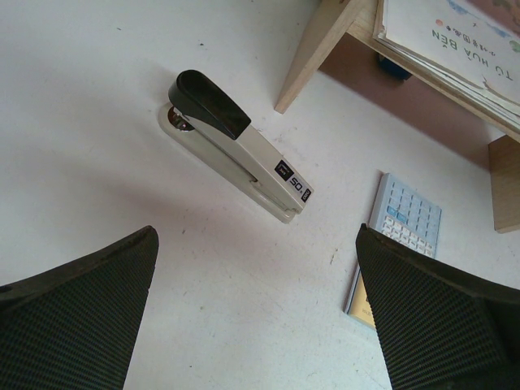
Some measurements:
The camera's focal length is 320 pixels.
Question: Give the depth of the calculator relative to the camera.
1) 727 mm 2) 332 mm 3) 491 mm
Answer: 2) 332 mm

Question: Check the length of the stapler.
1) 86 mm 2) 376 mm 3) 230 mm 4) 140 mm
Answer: 4) 140 mm

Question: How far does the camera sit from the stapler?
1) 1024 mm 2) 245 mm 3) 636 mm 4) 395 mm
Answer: 2) 245 mm

